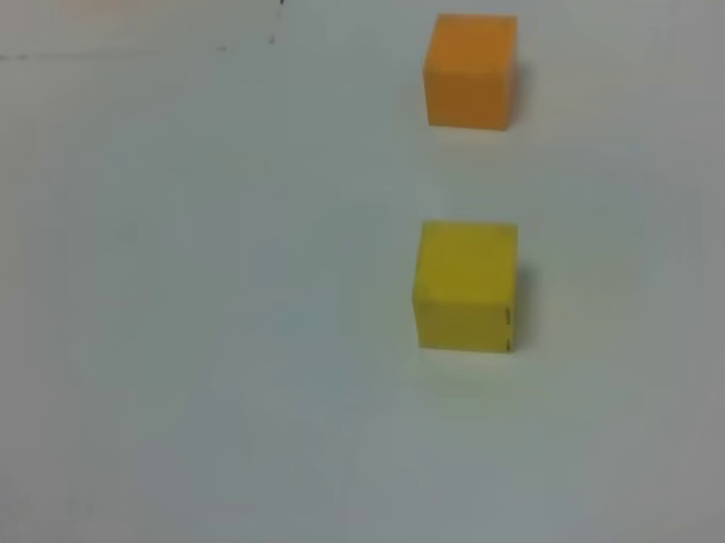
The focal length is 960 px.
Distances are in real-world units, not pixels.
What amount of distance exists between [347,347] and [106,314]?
11.1 centimetres

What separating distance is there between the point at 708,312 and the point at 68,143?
1.065 ft

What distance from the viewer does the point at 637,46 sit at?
0.519 metres

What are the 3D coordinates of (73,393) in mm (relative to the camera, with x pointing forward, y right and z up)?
(409, -123, -52)

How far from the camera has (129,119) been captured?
51.2 cm

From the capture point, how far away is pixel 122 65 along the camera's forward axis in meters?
0.540

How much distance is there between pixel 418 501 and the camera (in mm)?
370

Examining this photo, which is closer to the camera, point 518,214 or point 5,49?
point 518,214

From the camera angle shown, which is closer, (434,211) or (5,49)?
(434,211)

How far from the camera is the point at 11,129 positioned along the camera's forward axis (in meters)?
0.513

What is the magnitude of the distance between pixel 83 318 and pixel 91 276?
24 mm

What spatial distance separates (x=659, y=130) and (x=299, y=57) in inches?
7.67

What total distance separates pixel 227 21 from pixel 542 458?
319 millimetres

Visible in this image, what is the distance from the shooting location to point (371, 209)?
0.462m

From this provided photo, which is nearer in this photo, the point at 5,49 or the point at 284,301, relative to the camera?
the point at 284,301

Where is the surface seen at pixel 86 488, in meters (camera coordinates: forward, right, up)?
(0.382, -0.109, -0.086)

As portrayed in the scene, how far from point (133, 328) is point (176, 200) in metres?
0.077

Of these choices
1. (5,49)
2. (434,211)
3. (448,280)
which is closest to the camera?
(448,280)

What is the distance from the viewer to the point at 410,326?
419 millimetres

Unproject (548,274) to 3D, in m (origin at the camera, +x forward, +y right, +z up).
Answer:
(0.431, 0.083, -0.001)

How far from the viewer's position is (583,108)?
49.3cm

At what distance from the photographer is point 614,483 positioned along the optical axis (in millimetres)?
369

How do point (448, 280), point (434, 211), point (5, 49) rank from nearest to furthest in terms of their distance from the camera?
point (448, 280) → point (434, 211) → point (5, 49)
